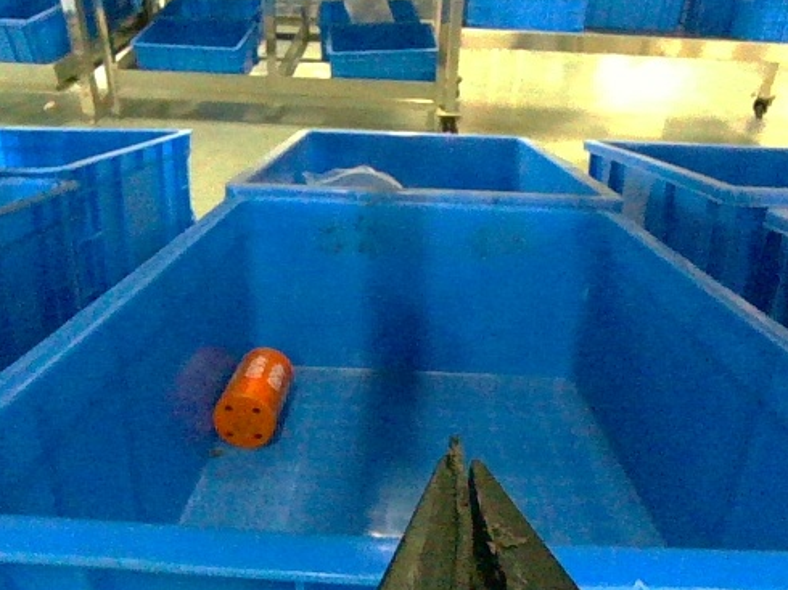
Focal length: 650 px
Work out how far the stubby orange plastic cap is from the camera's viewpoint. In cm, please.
45.4cm.
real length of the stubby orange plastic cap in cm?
8.1cm.
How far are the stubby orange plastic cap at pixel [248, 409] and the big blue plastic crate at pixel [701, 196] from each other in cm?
47.4cm.
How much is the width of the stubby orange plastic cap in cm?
4.2cm.
